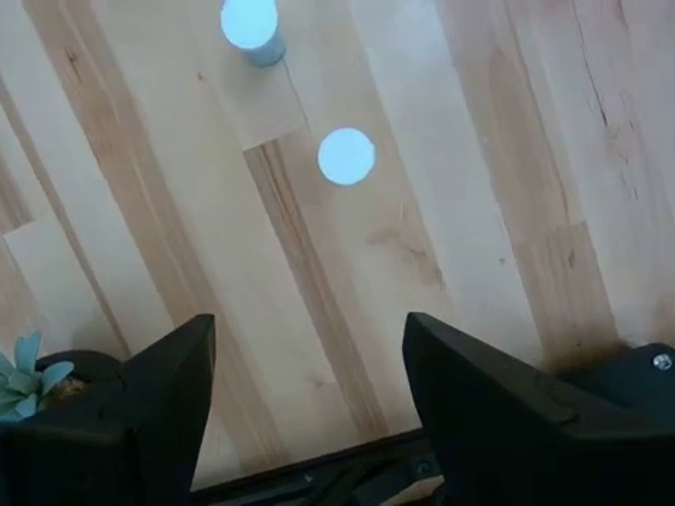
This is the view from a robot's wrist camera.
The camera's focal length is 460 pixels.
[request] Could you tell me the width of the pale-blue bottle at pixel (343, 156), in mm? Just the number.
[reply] 27
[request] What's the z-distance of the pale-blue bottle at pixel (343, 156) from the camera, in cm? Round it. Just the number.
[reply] 21
